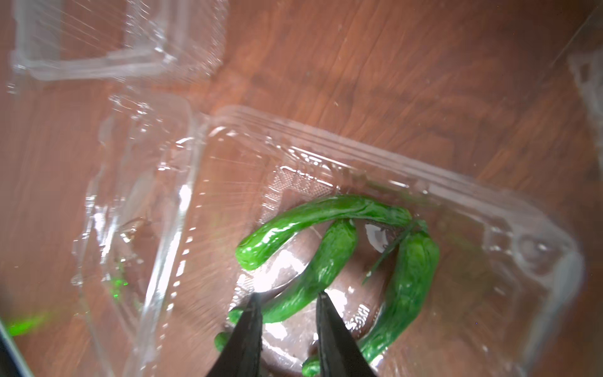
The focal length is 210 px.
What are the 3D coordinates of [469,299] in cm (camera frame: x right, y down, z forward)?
(8.8, 5.3, 10.7)

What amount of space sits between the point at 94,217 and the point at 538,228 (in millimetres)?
304

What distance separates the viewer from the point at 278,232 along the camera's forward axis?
0.123m

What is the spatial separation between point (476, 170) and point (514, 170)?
15mm

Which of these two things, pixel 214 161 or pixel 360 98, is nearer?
pixel 360 98

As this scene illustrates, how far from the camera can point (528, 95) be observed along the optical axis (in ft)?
0.319

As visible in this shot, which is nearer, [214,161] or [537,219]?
[537,219]

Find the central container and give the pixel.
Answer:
(424, 182)

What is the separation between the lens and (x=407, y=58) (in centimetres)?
11.1

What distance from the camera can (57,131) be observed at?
19.8cm

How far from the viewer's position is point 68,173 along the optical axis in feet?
0.639

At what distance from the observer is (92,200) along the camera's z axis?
18.6 cm

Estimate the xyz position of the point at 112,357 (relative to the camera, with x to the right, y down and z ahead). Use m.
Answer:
(-0.161, 0.141, 0.186)

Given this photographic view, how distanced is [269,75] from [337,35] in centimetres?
4.5

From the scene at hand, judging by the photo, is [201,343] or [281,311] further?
[201,343]

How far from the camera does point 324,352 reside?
3.16 inches

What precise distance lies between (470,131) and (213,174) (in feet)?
0.498

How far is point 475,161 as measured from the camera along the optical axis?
0.341 ft
